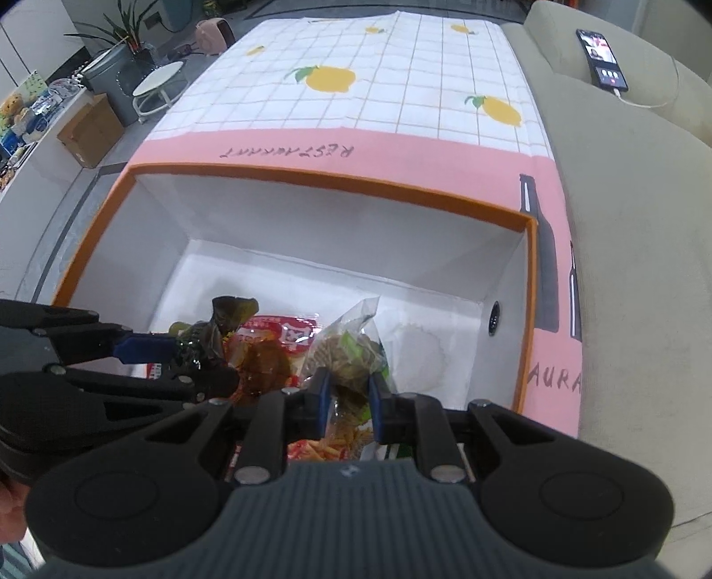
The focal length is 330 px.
### is the surface at (276, 99) more distant from the lens than the surface at (245, 22)
Write 1 for yes and 0 for no.
0

### is the surface at (471, 493) more distant from the lens than the surface at (390, 69)
Write 1 for yes and 0 for no.
0

### is the surface at (452, 175) more distant from the lens than the surface at (220, 134)
Write 1 for yes and 0 for no.
0

### So how far away from us is the surface at (423, 210) in this picture? Answer in cm.
17.6

### Estimate the distance that separates the surface at (423, 210) and the surface at (220, 134). Answer in cm.
34.7

